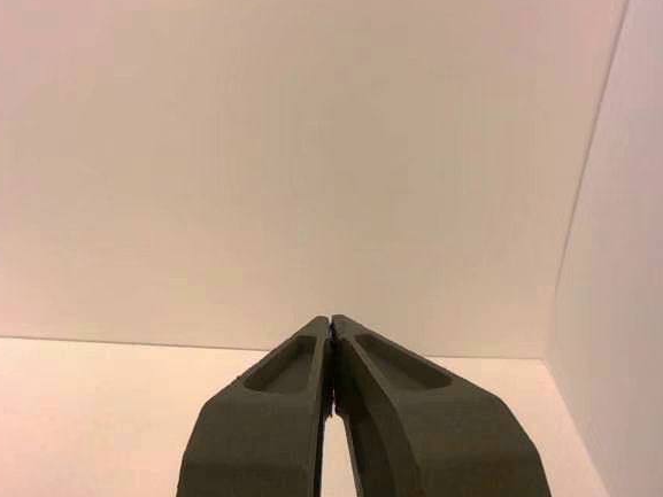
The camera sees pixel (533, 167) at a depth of 581 millimeters.
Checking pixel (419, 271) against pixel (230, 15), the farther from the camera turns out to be pixel (419, 271).
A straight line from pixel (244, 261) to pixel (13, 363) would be 364 millimeters long.
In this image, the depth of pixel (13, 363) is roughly 656 millimeters.
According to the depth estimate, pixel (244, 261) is 634 millimeters from the camera.
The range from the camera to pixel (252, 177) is 585 millimeters.
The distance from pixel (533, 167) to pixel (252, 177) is 330 millimeters.
